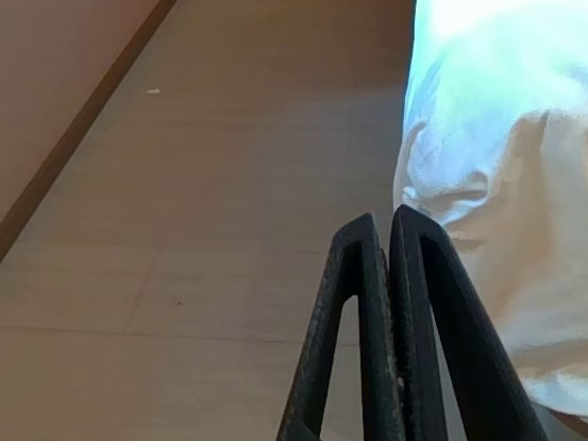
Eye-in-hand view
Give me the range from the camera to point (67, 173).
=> 126.7 cm.
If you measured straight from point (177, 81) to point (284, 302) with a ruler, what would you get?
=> 66.7 cm.
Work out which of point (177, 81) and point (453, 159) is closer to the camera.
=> Point (453, 159).
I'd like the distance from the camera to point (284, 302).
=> 101.9 cm.
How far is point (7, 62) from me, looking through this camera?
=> 114.2 cm.
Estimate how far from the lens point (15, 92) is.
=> 116.4 cm.
